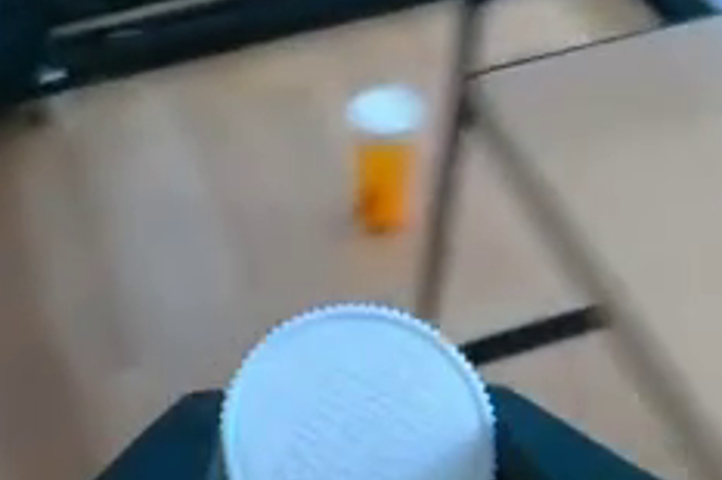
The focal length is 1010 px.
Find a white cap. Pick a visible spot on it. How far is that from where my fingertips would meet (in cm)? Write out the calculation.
Where the fingertips would meet: pixel (359, 427), depth ~ 10.9 cm
White cap: pixel (357, 438), depth ~ 9.3 cm
Ahead = object depth - fingertip depth = 9.3 - 10.9 = -1.6 cm
Right of the fingertips ~ -0.2 cm
Down from the fingertips ~ -0.2 cm
Total distance = sqrt(ahead**2 + right**2 + down**2) = sqrt((-1.6)**2 + (-0.2)**2 + (-0.2)**2) = 1.6 cm
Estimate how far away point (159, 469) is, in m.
0.084
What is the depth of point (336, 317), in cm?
9.8
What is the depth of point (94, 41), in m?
0.513
